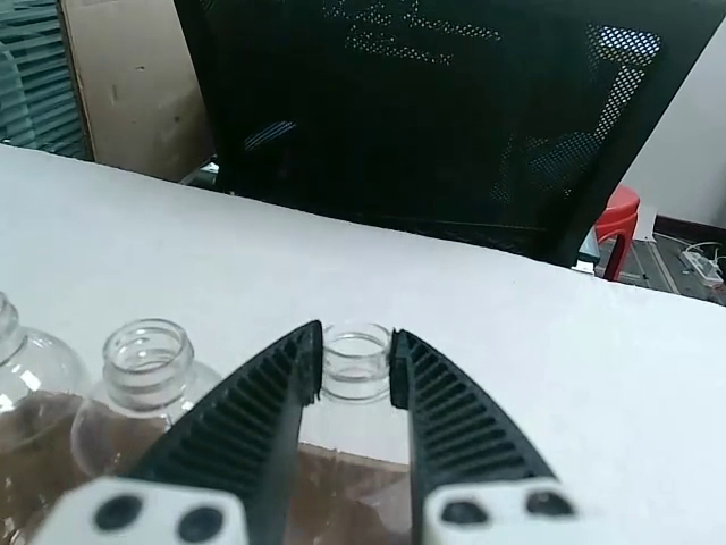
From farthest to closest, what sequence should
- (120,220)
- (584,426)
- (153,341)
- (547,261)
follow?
(547,261)
(120,220)
(584,426)
(153,341)

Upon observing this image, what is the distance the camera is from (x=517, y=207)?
0.549m

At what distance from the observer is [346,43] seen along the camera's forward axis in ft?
1.409

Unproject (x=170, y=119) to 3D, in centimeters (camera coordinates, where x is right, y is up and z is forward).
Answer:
(-46.5, 35.0, 117.4)

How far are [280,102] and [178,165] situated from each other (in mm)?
832

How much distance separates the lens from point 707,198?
1898 mm

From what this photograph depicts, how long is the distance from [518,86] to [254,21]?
233mm

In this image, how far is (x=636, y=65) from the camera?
0.393 meters

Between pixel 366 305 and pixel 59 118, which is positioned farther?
pixel 59 118

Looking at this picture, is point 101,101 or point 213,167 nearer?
point 213,167

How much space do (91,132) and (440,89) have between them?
0.768m

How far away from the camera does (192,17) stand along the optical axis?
481 millimetres

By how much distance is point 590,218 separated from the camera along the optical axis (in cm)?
53.6

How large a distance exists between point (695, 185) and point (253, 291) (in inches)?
80.21

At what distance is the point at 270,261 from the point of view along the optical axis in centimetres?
33.6

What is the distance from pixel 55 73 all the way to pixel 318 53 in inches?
25.69

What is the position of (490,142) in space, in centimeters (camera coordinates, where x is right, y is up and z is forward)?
(11.0, 12.3, 48.5)

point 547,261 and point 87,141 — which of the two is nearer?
point 547,261

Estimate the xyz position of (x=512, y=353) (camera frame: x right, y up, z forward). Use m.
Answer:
(0.080, -0.047, 0.296)

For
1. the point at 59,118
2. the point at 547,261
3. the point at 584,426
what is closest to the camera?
the point at 584,426

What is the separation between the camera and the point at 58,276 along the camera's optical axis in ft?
0.980

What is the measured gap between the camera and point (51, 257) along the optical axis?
31.1 centimetres

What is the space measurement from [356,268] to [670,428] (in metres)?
0.201
